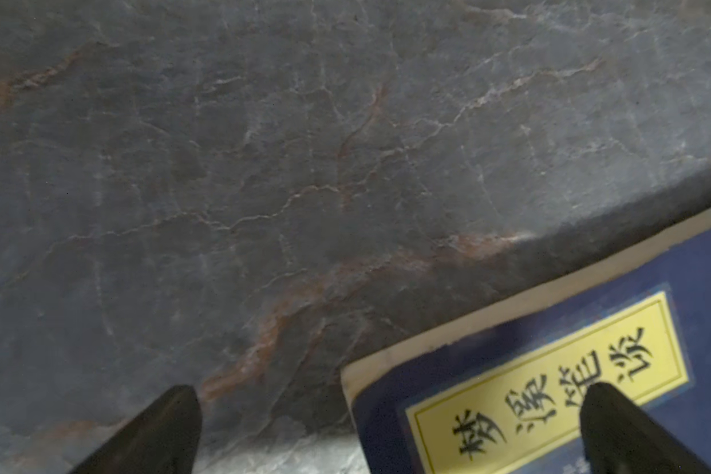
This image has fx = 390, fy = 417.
Compared with 20 mm, is the yellow label narrower? Write 1 for yes and 0 for no.
=> 0
The camera is staying still. Which way should the yellow label move so it's centred from side to side in the photo?
=> left
